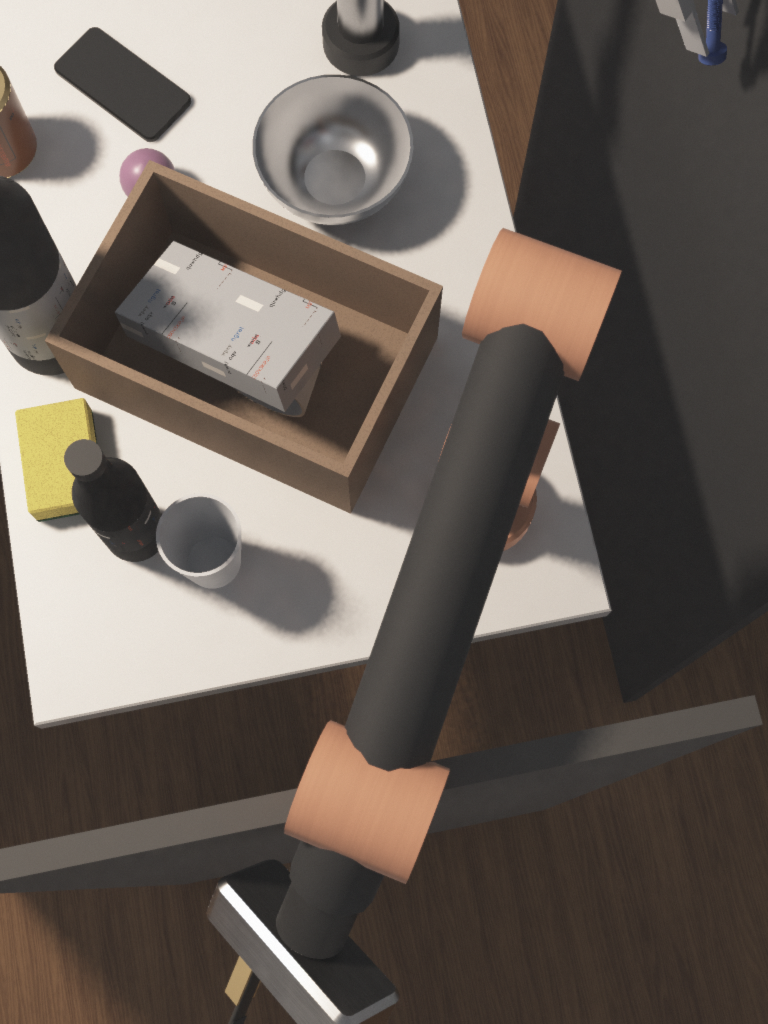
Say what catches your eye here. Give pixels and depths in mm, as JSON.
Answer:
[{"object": "bowl", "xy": [332, 148], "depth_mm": 1358}, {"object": "cup", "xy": [201, 539], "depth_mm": 1247}]

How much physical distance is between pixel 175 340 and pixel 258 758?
104.2cm

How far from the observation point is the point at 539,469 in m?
1.05

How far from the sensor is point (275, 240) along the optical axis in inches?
48.86

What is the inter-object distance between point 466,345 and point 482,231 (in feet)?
0.41

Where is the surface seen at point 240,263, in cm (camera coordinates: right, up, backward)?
(-14.4, 25.0, -132.5)

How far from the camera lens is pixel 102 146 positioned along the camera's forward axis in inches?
53.65

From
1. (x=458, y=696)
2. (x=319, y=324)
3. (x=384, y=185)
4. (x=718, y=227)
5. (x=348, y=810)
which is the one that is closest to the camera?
(x=348, y=810)

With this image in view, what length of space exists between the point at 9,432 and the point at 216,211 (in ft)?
0.96

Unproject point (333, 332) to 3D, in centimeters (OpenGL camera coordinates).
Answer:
(-4.6, 16.2, -118.9)

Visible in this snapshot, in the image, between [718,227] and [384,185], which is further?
[384,185]

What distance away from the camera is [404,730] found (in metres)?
0.80

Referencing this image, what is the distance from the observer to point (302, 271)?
128.0cm

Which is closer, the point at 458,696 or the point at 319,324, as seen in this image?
the point at 319,324

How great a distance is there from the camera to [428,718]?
0.81 meters

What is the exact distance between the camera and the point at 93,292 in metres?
1.21

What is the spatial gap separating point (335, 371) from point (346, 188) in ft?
0.66

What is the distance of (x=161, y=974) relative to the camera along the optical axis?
6.513 ft
